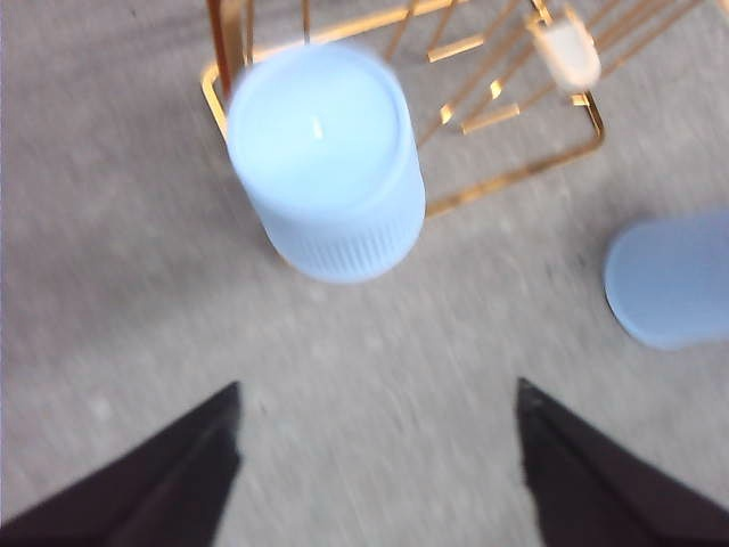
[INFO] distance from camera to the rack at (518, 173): 13.3 inches
